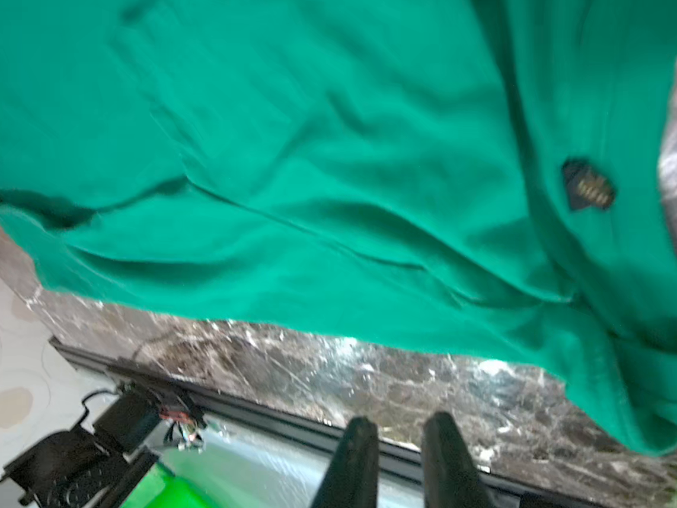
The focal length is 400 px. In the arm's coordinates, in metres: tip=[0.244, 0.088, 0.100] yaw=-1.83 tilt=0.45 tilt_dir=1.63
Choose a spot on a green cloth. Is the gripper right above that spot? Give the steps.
Green cloth: at (265, 80)
Going straight down, the gripper lands at: (481, 251)
Offset right in the picture: about -0.099 m
Offset up in the picture: about 0.043 m
Picture right, in the arm's axes = (cos(yaw), sin(yaw)) = (cos(-1.83), sin(-1.83)) = (-0.256, -0.967)
Picture up, in the arm's axes = (-sin(yaw), cos(yaw)) = (0.967, -0.256)
Move = offset right * picture right + offset up * picture up = -0.099 * (-0.256, -0.967) + 0.043 * (0.967, -0.256) = (0.067, 0.085) m
Goal = tip + move = (0.244, 0.088) + (0.067, 0.085) = (0.311, 0.173) m
Length of the move = sqrt(0.067^2 + 0.085^2) = 0.108 m
Lined up (within 0.02 m)? 0.108 >= 0.02, so no
